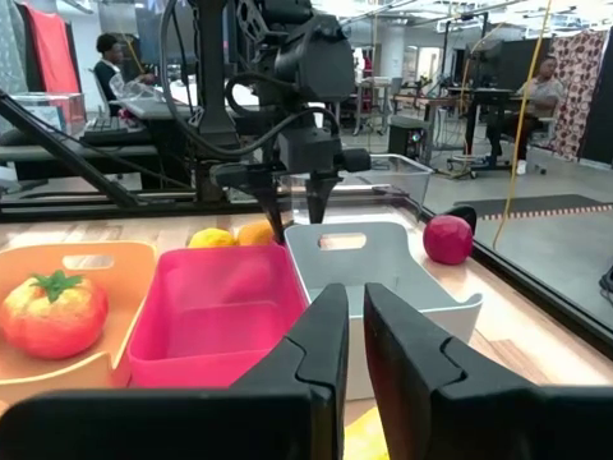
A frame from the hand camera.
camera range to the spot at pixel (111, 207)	0.700 metres.
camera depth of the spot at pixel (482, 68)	4.461 metres.
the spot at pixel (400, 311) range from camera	0.086 metres.
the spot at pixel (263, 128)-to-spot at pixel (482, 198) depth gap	3.263 metres.
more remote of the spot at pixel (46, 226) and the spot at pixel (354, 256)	The spot at pixel (46, 226).
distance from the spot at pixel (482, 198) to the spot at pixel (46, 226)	3.679 metres.
